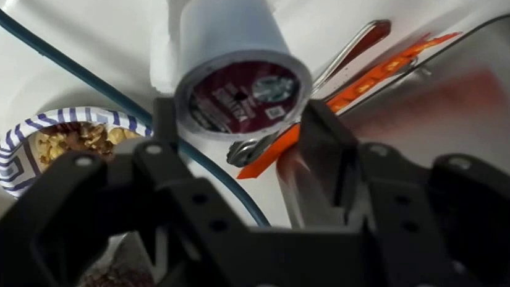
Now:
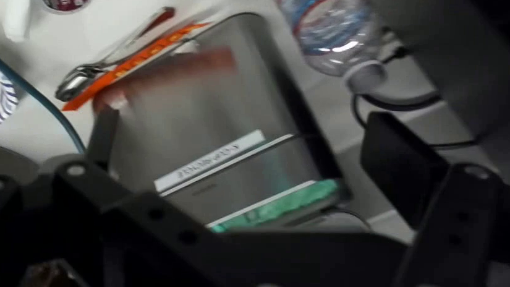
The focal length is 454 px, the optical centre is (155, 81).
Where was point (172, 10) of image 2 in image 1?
[386, 25]
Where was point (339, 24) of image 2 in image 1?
out of view
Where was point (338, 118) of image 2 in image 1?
out of view
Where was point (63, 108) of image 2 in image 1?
[238, 175]
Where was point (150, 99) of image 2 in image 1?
hidden
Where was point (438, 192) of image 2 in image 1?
on the gripper
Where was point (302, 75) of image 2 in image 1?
out of view
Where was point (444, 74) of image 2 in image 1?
out of view
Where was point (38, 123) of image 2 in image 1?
hidden
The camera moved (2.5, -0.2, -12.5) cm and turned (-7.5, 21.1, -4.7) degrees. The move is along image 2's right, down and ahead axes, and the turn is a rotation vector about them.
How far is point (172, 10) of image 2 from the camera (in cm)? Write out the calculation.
Same point in image 1: (386, 25)
Lens distortion: small
Corrected for the turn = (386, 25) rotated by (7.5, -21.1, 4.7) degrees = (210, -17)
Disparity in x = 210 − 172 = 38 px
Pixels from centre = 210 − 155 = 55 px
Depth = (focal length × move right − pixels from centre × move ahead) ÷ disparity = (454 × 2.5 − 55 × (-12.5)) ÷ 38 = (1135 − (-687.5)) ÷ 38 = 1822.5 ÷ 38 = 48.0 cm
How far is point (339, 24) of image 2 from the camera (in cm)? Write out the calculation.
Same point in image 1: out of view, so can't triangulate
Depth ≈ 32.1 cm
